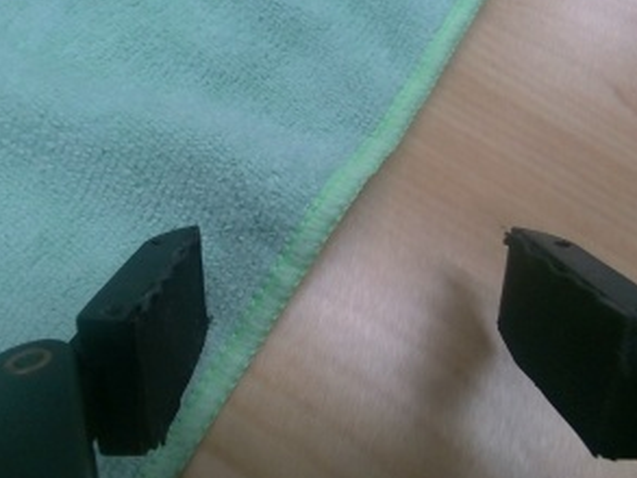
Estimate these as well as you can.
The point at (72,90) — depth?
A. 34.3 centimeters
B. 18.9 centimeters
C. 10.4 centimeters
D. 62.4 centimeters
C

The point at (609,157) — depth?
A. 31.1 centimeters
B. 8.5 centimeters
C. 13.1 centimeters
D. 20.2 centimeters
C

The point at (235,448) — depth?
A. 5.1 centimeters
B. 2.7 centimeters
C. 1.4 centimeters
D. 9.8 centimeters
D

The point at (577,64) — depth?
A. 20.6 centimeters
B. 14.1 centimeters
B

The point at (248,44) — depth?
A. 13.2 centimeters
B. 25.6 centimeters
A

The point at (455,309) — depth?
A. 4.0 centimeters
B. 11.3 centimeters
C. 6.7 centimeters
B

